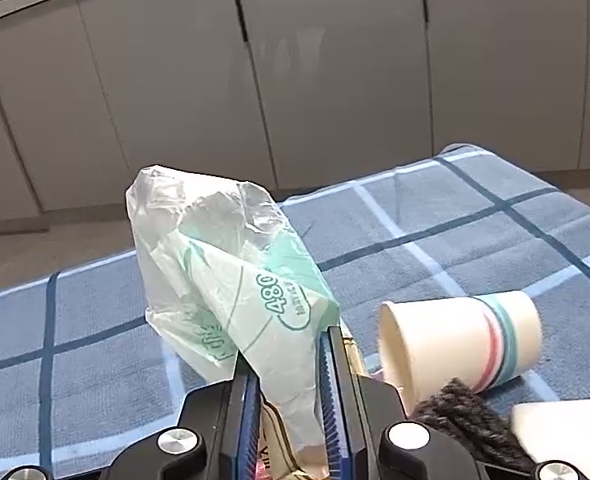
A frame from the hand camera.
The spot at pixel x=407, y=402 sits 26.2 cm from the camera.
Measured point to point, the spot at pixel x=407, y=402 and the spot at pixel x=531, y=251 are 19.0 cm apart.
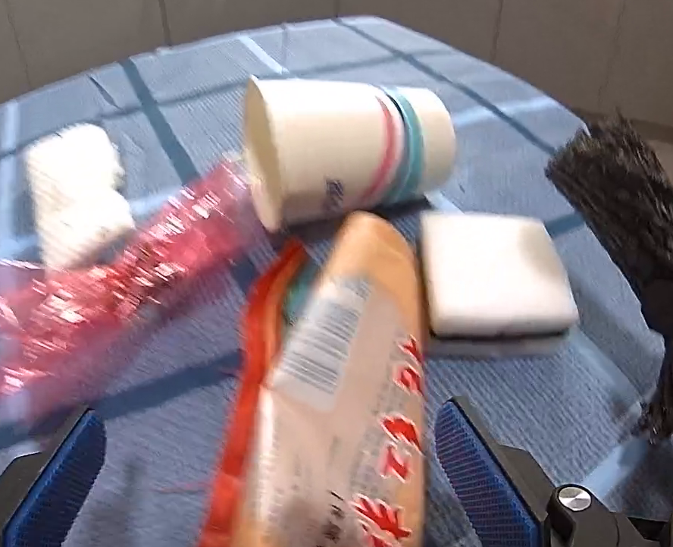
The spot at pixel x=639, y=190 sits 12.4 cm from the camera.
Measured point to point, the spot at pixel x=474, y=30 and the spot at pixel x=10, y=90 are 128.6 cm apart.
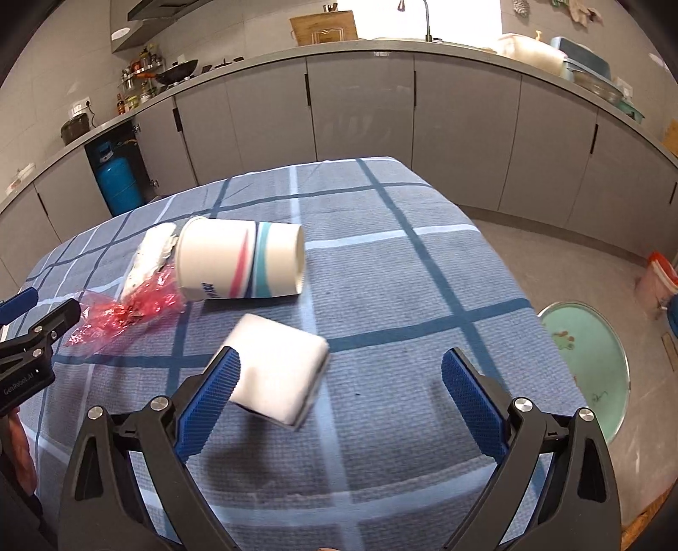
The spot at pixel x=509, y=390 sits 12.5 cm from the camera.
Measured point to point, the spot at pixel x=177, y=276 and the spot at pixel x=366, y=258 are 15.0 cm apart.
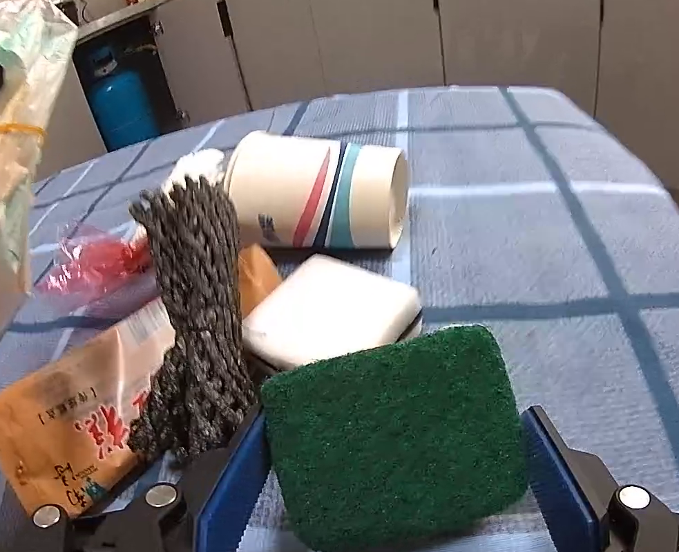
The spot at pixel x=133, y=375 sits 16.2 cm from the camera.
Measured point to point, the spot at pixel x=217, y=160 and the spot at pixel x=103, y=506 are 25.8 cm apart.
